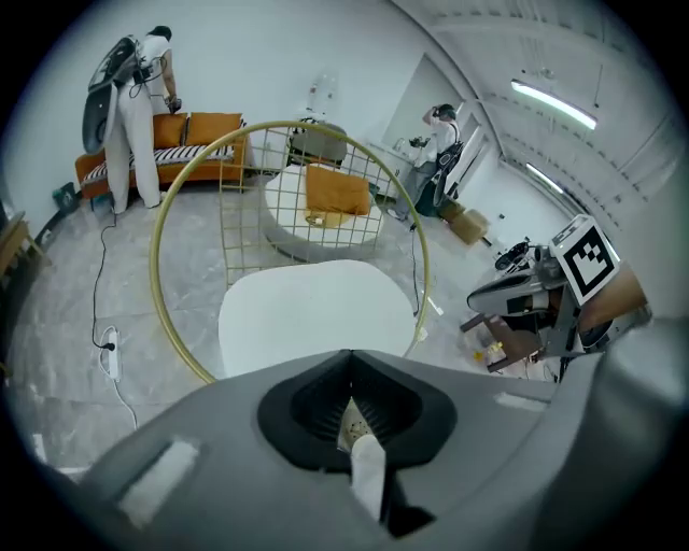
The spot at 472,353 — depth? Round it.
1.1 m

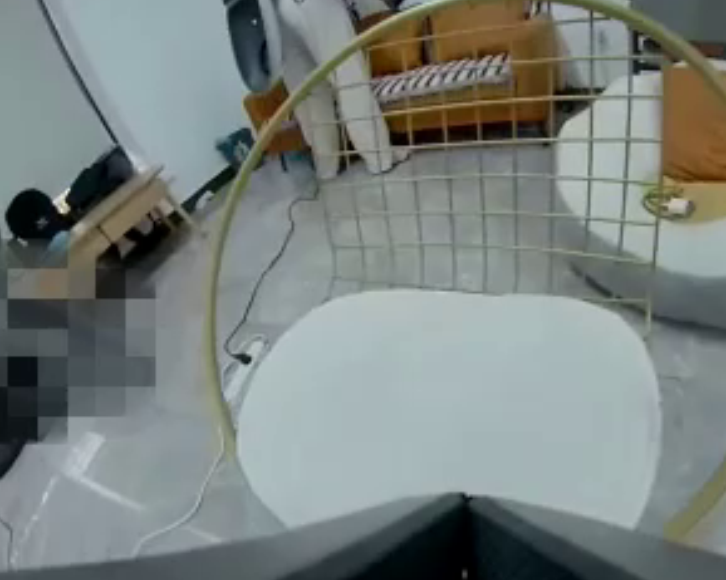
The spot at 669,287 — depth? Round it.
0.7 m

